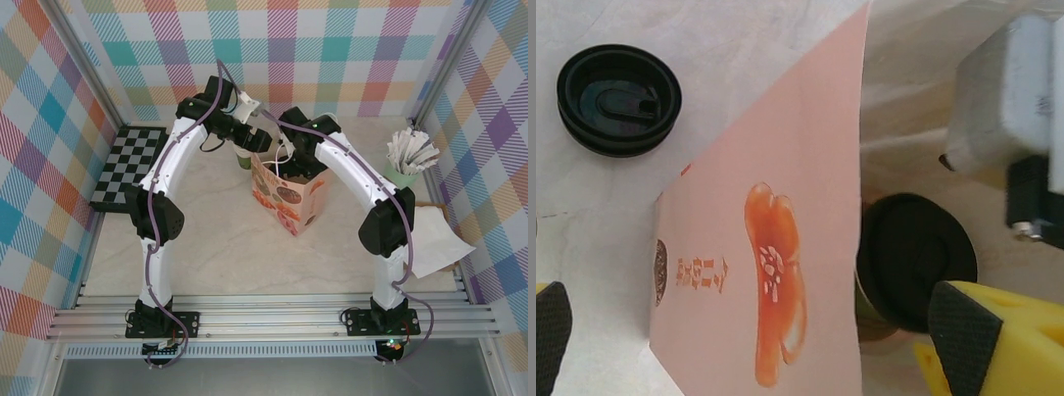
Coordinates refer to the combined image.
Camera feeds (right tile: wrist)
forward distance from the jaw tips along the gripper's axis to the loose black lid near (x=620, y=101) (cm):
23.2
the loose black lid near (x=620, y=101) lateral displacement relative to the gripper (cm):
left: 9.8
